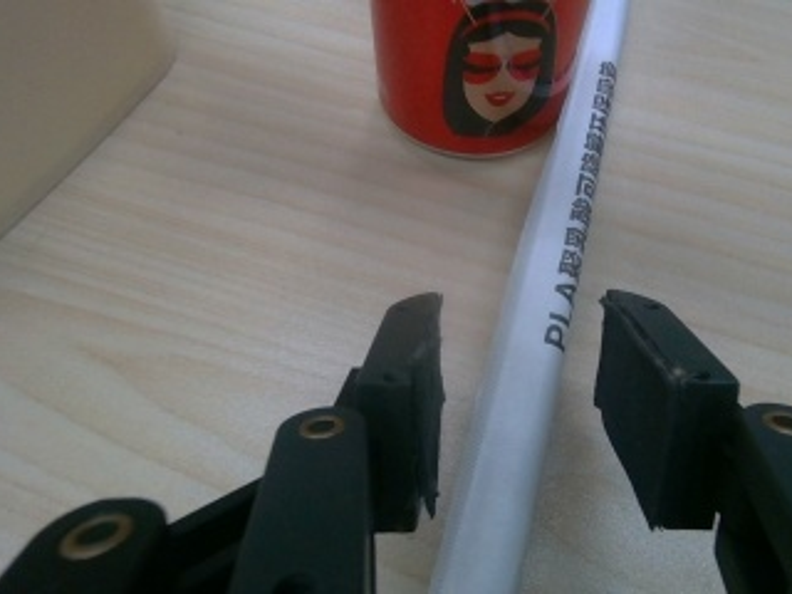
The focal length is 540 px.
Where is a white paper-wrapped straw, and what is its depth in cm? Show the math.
Pixel: (535, 335)
Endpoints: (509, 291), (573, 308)
Size in the image = sqrt((573 - 509)^2 + (308 - 291)^2) = 66 px
Real size ≈ 1.5 cm
Distance from the camera = focal length * real size / size in the image = 540 * 1.5 / 66 = 12.3 cm
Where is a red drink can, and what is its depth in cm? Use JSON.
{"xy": [481, 75], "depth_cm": 13.4}
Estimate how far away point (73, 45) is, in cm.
13.3
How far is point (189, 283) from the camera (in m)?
0.13
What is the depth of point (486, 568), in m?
0.09
